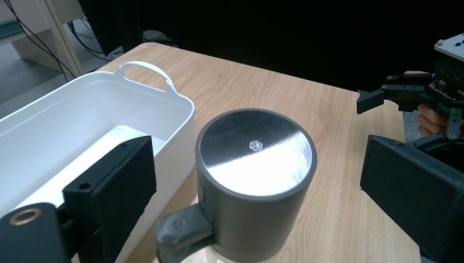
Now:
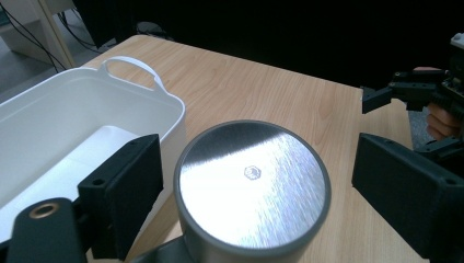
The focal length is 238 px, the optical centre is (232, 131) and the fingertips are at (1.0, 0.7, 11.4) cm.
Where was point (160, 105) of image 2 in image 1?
[170, 105]
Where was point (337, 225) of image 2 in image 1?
[334, 215]
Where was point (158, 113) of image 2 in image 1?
[167, 113]
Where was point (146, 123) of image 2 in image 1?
[155, 122]
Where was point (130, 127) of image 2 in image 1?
[141, 127]
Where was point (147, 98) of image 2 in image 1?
[158, 98]
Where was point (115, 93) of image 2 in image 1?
[129, 95]
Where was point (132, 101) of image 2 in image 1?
[145, 101]
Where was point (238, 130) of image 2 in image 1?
[244, 117]
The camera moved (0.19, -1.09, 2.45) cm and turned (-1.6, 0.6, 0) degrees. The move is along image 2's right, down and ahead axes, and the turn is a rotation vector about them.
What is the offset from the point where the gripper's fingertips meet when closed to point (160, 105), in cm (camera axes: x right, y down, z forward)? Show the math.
Same point in image 1: (170, 105)
Lens distortion: small
With the camera's turn undone = (170, 105) rotated by (1.6, -0.6, 0) degrees = (167, 98)
Shift in x = 167 - 160 = 7 px, too small to triangulate
Depth ≈ 27.4 cm
Right of the camera = (x - centre x) × depth / focal length = (160 - 232) × 27.4 / 238 = -8.3 cm
Down from the camera = (y - centre y) × depth / focal length = (105 - 131) × 27.4 / 238 = -3.0 cm
Offset = (right, down, depth) - fingertips = (-8.3, -3.0, 27.4) - (1.0, 0.7, 11.4) = (-9.3, -3.7, 16.0) cm
Between the fingers? no
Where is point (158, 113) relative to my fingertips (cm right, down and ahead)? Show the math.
Same point in image 1: (167, 113)
Lens distortion: small
With the camera's turn undone = (167, 113) rotated by (1.6, -0.6, 0) degrees = (164, 106)
Shift in y = 106 - 113 = -7 px, too small to triangulate
Depth ≈ 28.6 cm
Right of the camera = (x - centre x) × depth / focal length = (158 - 232) × 28.6 / 238 = -8.9 cm
Down from the camera = (y - centre y) × depth / focal length = (113 - 131) × 28.6 / 238 = -2.2 cm
Offset = (right, down, depth) - fingertips = (-8.9, -2.2, 28.6) - (1.0, 0.7, 11.4) = (-9.9, -2.9, 17.2) cm
Between the fingers? no
